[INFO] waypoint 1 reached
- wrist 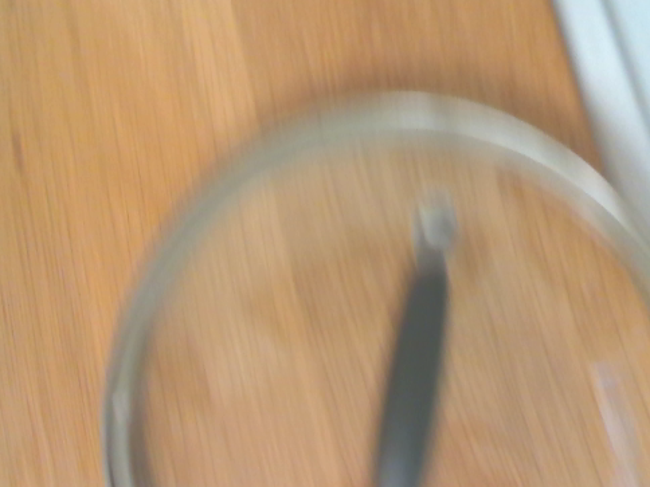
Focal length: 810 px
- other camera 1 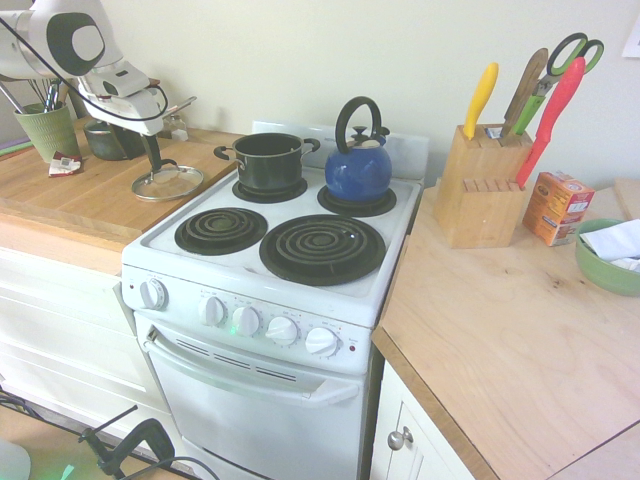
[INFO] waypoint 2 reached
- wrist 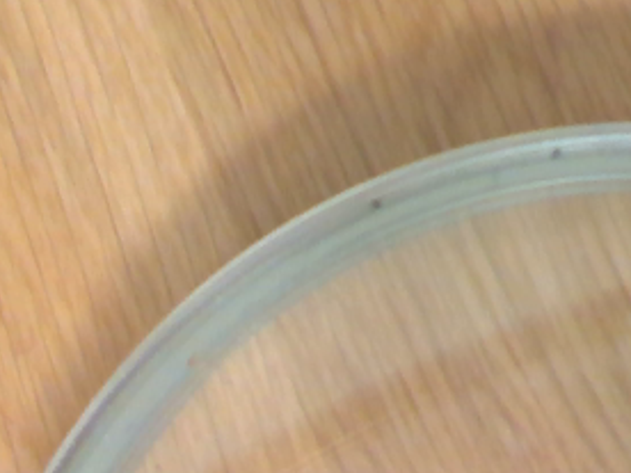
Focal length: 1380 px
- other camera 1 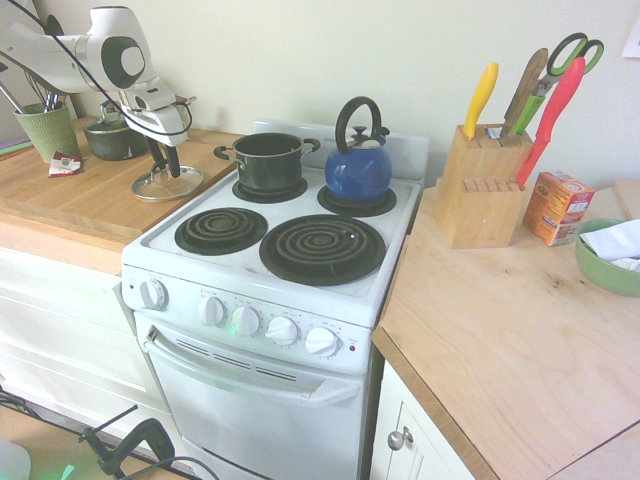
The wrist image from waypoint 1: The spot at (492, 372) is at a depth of 25.9 centimetres.
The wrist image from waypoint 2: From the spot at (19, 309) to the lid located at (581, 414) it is 8.1 centimetres.
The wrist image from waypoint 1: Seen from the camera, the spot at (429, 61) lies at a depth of 27.7 centimetres.
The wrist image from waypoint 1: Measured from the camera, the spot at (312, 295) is 27.2 centimetres away.
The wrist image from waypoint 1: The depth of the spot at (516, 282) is 26.3 centimetres.
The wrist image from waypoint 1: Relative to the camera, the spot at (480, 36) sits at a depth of 27.6 centimetres.
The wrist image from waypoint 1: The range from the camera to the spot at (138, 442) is 26.8 centimetres.
